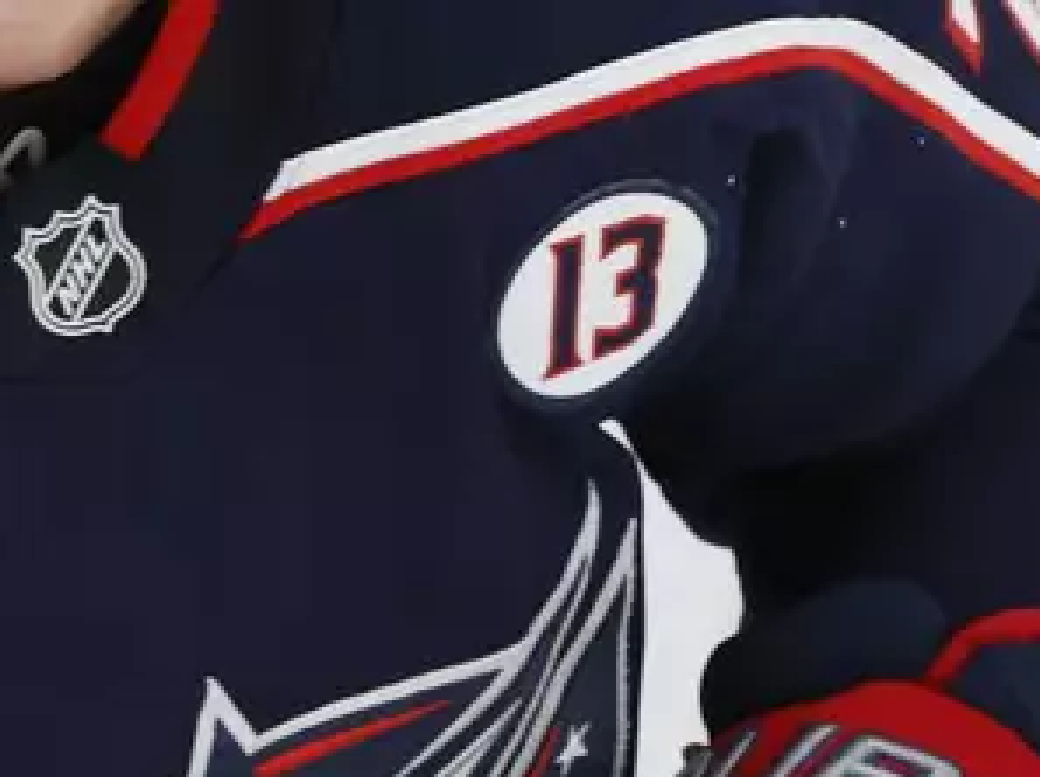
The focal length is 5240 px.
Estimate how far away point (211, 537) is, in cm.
178.8
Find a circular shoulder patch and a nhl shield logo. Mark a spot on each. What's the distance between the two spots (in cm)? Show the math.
Circular shoulder patch: at (604, 292), depth ≈ 181.8 cm
Nhl shield logo: at (82, 271), depth ≈ 170.8 cm
Gap in the image plane ≈ 18.0 cm
Depth gap = 181.8 - 170.8 = 11.0 cm
Total distance = sqrt(gap in the image plane^2 + depth gap^2) = sqrt(18.0^2 + 11.0^2) = 21.1 cm
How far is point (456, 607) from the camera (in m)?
1.86
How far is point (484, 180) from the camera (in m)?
1.77
